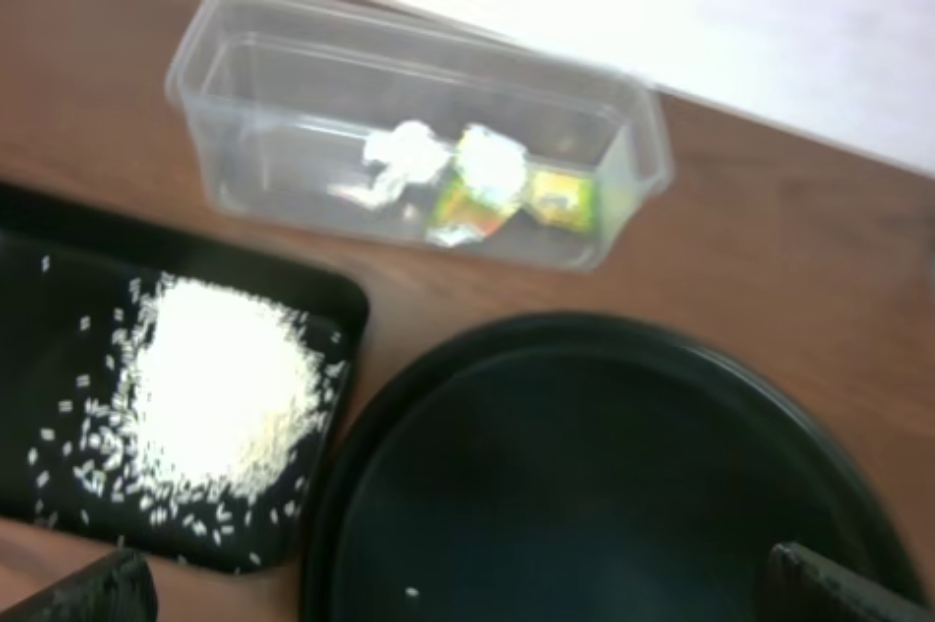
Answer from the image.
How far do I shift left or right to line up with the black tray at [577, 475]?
Roughly 2.9 in right.
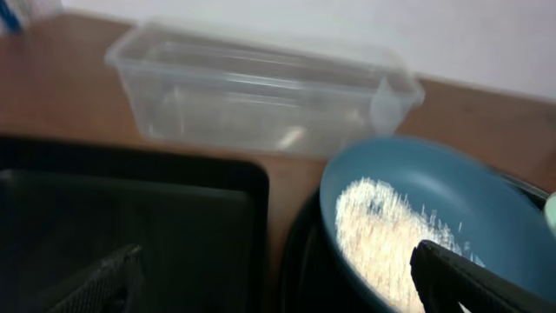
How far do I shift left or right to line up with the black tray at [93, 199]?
Roughly 6.8 in left.
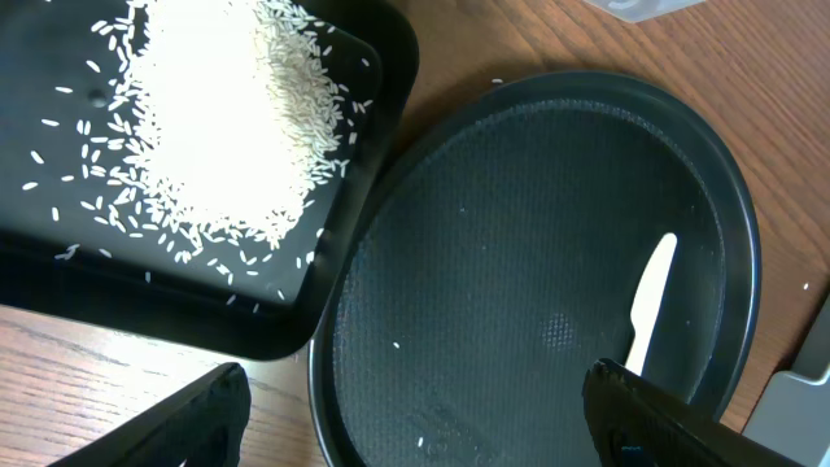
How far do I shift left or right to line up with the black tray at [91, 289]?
Roughly 6.4 in left.
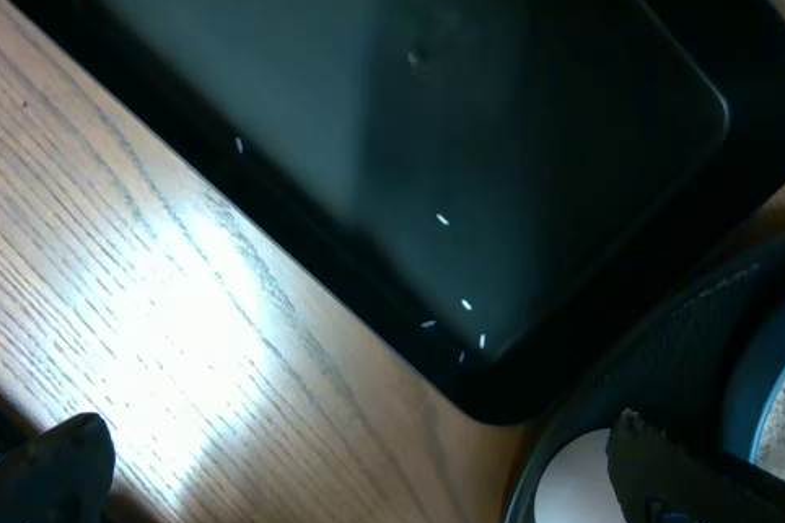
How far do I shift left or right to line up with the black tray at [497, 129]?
Roughly 2.3 in right.
